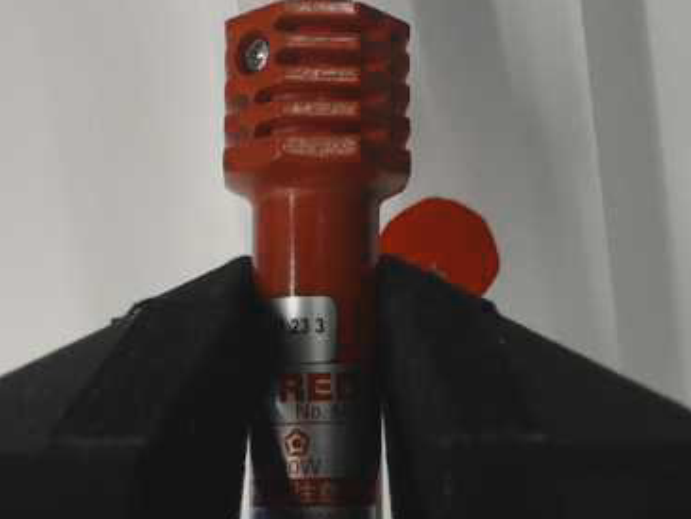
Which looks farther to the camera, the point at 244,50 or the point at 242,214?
the point at 242,214

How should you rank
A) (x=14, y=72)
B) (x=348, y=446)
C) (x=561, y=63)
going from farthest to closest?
(x=14, y=72) > (x=561, y=63) > (x=348, y=446)

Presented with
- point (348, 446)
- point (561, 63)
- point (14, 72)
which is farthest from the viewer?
point (14, 72)

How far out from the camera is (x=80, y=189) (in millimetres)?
223

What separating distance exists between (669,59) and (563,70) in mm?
29

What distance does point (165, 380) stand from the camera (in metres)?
0.10

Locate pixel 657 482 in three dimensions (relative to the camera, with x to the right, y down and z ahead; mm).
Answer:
(20, 14, 80)

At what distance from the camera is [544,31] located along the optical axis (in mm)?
197

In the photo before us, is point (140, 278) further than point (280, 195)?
Yes

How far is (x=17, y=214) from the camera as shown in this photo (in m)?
0.22

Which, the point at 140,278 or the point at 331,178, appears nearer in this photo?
the point at 331,178

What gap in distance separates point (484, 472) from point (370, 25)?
3.31 inches

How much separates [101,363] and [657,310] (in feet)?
0.45

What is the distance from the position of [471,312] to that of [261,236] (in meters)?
0.04

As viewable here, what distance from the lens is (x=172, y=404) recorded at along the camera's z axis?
95 millimetres

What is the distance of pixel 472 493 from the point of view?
80 mm

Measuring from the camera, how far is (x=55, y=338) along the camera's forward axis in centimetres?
22.6

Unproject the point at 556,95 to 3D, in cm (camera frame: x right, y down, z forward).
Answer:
(3.4, -2.6, 19.8)

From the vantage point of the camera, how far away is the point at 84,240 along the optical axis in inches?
8.80

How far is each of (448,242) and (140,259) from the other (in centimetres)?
6.0

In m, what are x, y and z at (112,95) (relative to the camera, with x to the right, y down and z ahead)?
(-0.042, -0.030, 0.221)

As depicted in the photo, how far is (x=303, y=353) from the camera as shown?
0.15 meters

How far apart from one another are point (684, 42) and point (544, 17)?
3.3 cm
